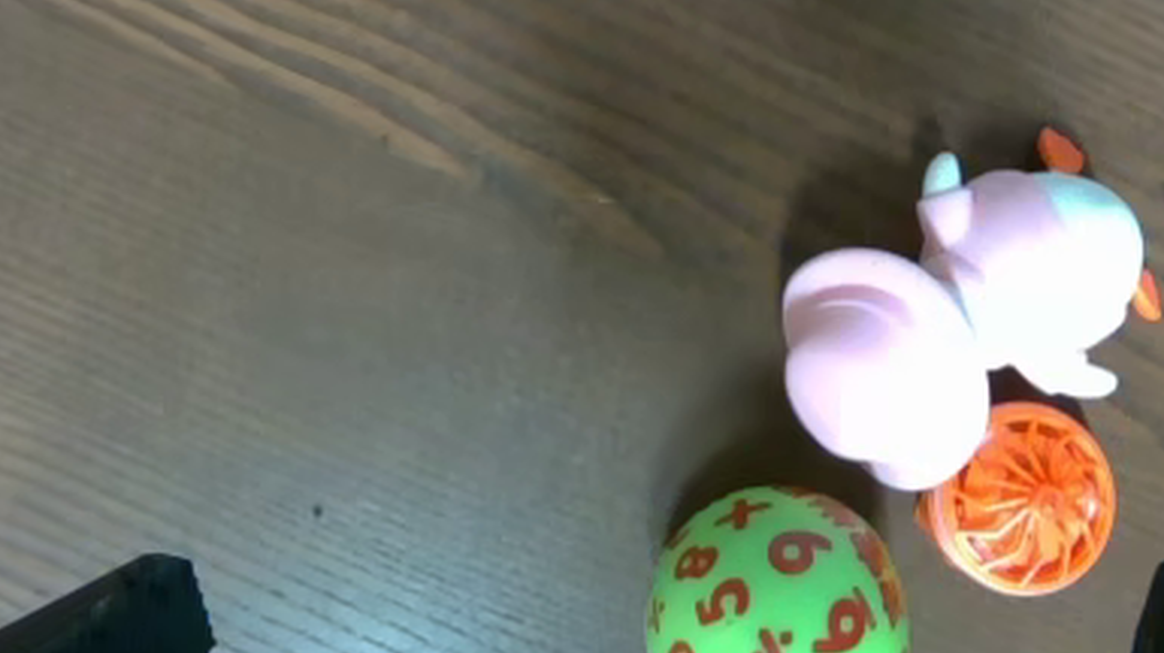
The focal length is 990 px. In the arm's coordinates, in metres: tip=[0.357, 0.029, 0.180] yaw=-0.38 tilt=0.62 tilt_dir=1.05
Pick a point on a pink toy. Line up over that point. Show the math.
Pink toy: pixel (1014, 297)
Where the gripper would land: (580, 480)
Gap right in the image ≈ 0.111 m
Gap up in the image ≈ 0.051 m
Image right, in the arm's axes = (cos(yaw), sin(yaw)) = (cos(-0.38), sin(-0.38)) = (0.929, -0.371)
Image up, in the arm's axes = (-sin(yaw), cos(yaw)) = (0.371, 0.929)
Move = gap right × image right + gap up × image up = 0.111 × (0.929, -0.371) + 0.051 × (0.371, 0.929) = (0.122, 0.006) m
New position = tip + move = (0.357, 0.029) + (0.122, 0.006) = (0.479, 0.035) m
Distance to move = √(0.122² + 0.006²) = 0.122 m
Already lined up (within 0.02 m)? 0.122 ≥ 0.02, so no
